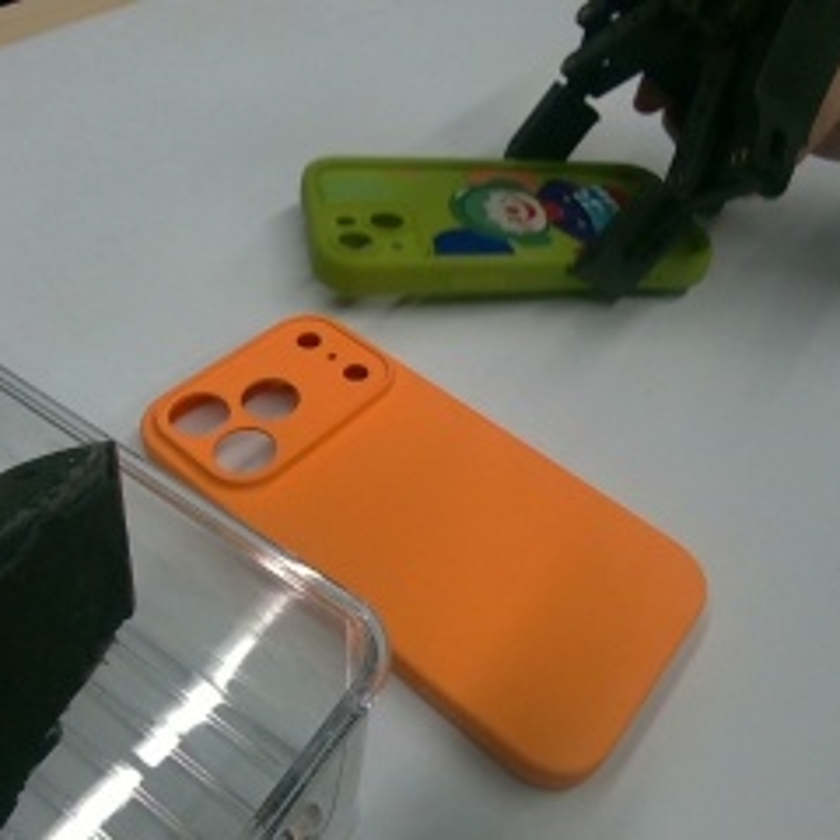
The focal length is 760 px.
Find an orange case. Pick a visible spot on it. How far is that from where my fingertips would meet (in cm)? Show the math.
Where the fingertips would meet: pixel (495, 471), depth ≈ 11.4 cm
Orange case: pixel (442, 561), depth ≈ 19.3 cm
Forward = object depth - fingertip depth = 19.3 - 11.4 = 7.9 cm
Right of the fingertips ≈ -0.7 cm
Down from the fingertips ≈ 2.8 cm
Distance = √(forward² + right² + down²) = √(7.9² + (-0.7)² + 2.8²) = 8.4 cm
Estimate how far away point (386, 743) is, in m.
0.174
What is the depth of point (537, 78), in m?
0.422
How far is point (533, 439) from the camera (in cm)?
24.3
